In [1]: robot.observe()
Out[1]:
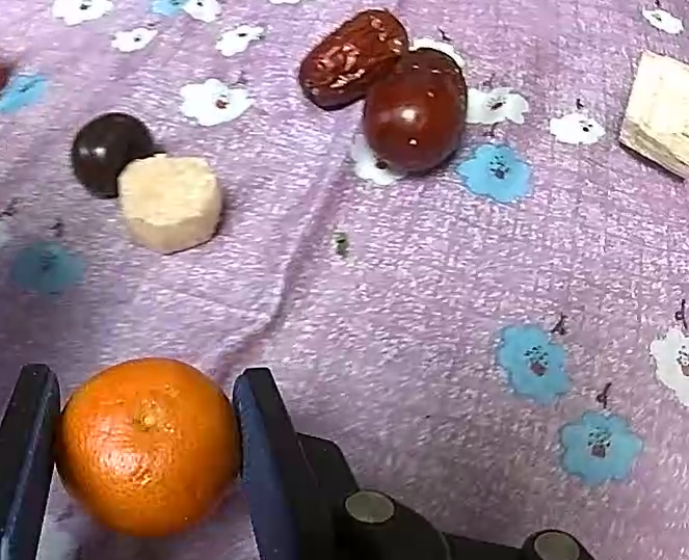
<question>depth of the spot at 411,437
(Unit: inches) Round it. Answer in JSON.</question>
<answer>{"value_in": 6}</answer>
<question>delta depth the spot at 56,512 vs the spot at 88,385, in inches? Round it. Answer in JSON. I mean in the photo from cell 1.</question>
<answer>{"value_in": 1}</answer>
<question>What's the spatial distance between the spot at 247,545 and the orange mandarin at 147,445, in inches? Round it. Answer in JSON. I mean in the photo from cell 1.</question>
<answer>{"value_in": 2}</answer>
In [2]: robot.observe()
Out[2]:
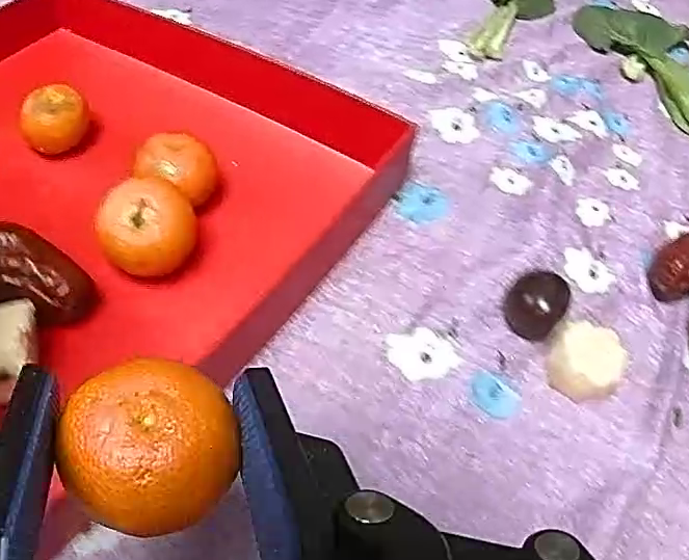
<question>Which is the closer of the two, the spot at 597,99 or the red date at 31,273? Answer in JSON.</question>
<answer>{"value": "red date at 31,273"}</answer>
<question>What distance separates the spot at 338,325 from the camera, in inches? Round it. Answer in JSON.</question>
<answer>{"value_in": 9}</answer>
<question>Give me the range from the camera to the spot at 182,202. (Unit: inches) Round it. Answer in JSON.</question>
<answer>{"value_in": 9}</answer>
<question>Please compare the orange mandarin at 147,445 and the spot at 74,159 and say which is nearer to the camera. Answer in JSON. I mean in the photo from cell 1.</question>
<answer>{"value": "orange mandarin at 147,445"}</answer>
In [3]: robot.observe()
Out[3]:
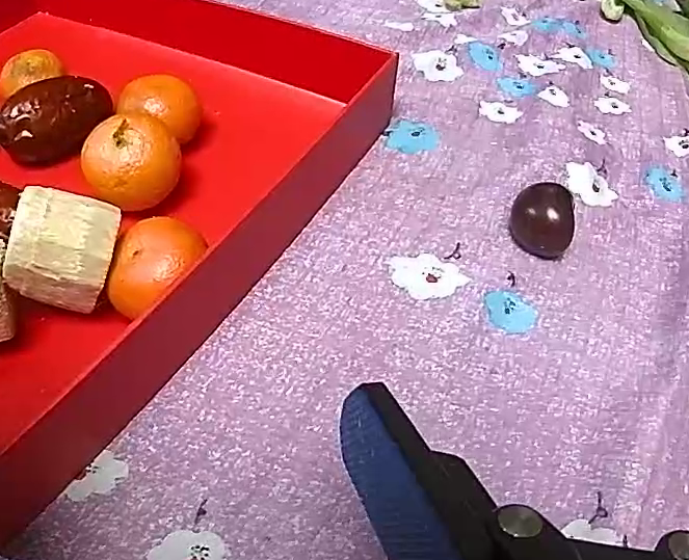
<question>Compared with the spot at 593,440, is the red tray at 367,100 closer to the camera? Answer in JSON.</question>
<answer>{"value": false}</answer>
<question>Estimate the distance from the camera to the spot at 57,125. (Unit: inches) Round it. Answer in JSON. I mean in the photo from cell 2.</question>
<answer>{"value_in": 10}</answer>
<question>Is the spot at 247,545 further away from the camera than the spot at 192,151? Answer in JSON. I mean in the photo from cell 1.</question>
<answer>{"value": false}</answer>
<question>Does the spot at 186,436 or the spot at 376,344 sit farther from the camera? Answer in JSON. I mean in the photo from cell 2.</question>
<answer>{"value": "spot at 376,344"}</answer>
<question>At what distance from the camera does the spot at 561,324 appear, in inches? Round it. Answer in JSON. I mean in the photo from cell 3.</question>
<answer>{"value_in": 9}</answer>
